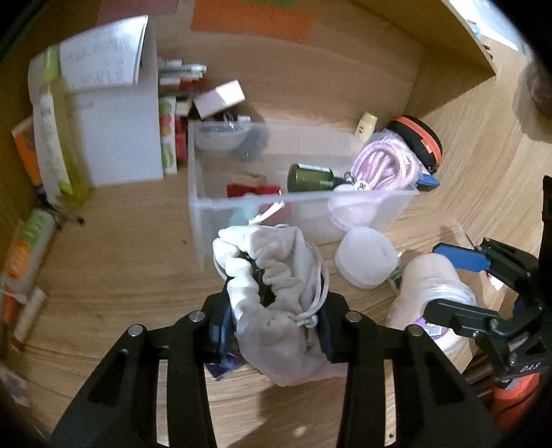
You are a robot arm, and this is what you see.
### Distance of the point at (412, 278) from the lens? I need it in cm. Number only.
12.5

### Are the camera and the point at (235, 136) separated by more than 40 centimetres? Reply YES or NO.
NO.

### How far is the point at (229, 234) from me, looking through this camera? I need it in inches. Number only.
4.1

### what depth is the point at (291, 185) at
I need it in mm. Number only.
262

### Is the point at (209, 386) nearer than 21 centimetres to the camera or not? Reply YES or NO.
YES.

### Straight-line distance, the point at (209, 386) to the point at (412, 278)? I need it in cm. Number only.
16.2

